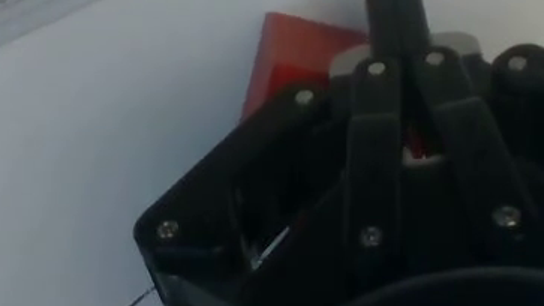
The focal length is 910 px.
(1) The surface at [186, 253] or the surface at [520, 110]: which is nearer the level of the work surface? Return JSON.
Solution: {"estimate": "surface at [520, 110]"}
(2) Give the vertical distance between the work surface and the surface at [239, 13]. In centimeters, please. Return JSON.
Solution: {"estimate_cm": 0.0}
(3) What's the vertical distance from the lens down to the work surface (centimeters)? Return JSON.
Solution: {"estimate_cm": 27.4}
